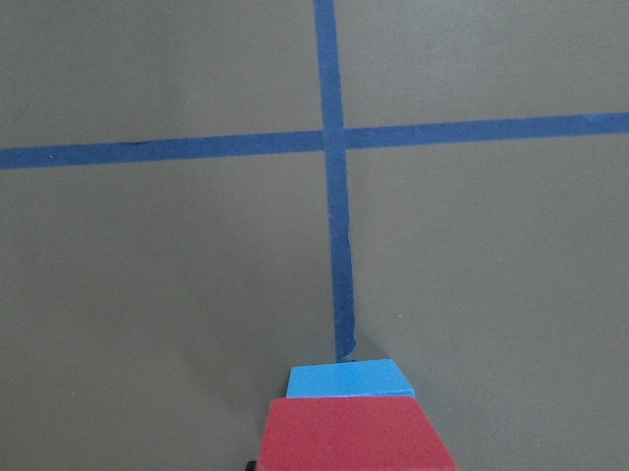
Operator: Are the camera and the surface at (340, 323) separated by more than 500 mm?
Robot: No.
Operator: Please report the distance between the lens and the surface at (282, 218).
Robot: 220 mm.
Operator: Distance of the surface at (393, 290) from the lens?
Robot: 220 mm.
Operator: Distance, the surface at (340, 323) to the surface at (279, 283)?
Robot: 35 mm.
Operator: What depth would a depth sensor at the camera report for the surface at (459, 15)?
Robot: 222 mm.
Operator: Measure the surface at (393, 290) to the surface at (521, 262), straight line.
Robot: 63 mm.
